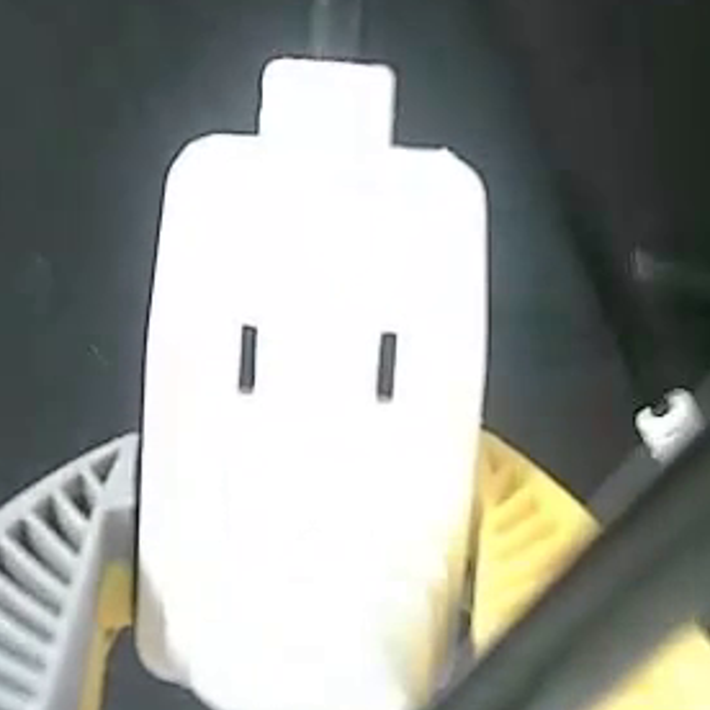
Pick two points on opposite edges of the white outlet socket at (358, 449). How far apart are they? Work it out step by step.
Real span: about 3.3 cm
Edges: (141, 433), (477, 459)
Span in the image = sqrt((477 - 141)^2 + (459 - 433)^2) = 337 px
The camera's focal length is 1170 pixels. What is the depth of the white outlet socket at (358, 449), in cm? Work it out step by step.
Distance = focal length * real span / span in the image = 1170 * 3.3 / 337 = 11.5 cm
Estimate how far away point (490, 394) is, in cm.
25.8
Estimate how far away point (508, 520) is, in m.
0.116
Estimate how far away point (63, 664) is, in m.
0.094
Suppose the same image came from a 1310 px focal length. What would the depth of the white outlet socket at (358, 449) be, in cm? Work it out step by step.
Distance = focal length * real span / span in the image = 1310 * 3.3 / 337 = 12.8 cm
